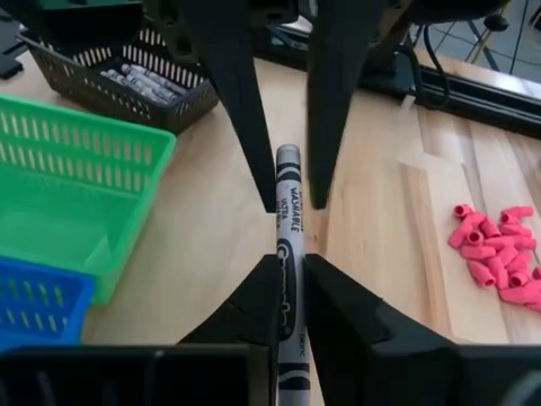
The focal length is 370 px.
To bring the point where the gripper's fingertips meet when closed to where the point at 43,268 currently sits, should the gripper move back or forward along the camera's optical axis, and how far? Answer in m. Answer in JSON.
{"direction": "forward", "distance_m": 0.049}

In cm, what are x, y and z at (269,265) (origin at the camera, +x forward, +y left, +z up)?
(9.5, 0.0, -1.6)

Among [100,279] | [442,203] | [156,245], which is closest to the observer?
[100,279]

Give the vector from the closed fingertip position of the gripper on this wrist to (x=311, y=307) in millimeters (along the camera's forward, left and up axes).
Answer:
(-15, -3, -8)

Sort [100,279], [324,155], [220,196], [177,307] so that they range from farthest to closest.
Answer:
[220,196], [177,307], [100,279], [324,155]

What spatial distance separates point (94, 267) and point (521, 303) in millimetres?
296

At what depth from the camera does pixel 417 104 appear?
0.460 metres

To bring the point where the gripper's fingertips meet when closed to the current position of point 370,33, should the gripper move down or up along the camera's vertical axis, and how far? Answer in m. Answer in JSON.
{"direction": "up", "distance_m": 0.072}

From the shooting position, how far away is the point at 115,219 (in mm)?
251

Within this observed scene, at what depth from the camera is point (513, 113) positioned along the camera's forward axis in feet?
1.528

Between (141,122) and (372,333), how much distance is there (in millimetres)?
274

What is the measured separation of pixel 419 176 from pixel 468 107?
16.4 centimetres

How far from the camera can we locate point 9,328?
7.34 inches

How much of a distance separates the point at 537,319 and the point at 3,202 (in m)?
0.387

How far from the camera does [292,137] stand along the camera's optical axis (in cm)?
36.1

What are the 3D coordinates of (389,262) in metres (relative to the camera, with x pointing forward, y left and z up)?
(0.278, -0.090, -0.045)

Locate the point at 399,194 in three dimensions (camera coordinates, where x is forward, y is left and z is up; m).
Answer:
(0.334, -0.117, 0.008)

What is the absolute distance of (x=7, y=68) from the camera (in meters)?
0.335

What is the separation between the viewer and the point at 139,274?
0.752 feet

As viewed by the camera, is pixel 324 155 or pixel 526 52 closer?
pixel 324 155

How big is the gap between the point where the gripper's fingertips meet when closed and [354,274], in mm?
166

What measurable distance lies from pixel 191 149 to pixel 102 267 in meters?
0.173

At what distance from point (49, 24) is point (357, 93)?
0.376m

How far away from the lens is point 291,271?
0.339 ft

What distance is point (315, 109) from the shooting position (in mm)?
121

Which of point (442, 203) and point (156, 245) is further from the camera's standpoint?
point (442, 203)

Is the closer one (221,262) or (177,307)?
(177,307)
